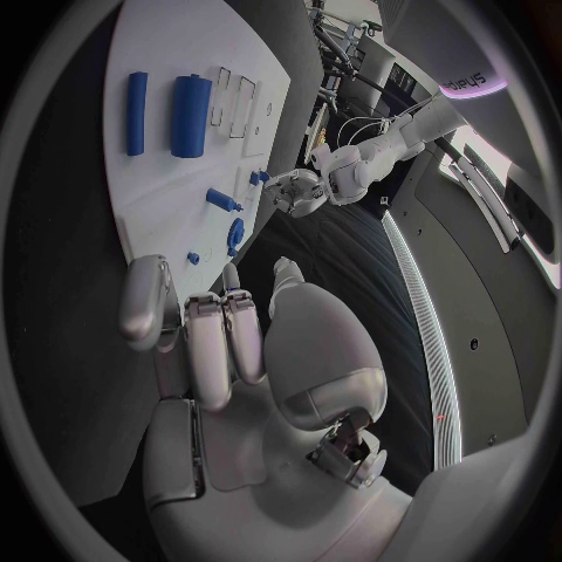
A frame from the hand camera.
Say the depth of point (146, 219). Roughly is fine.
~4 inches
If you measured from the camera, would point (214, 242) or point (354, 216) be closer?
Point (214, 242)
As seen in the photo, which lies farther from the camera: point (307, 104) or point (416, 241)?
Point (416, 241)
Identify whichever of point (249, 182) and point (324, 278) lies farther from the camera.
Point (324, 278)
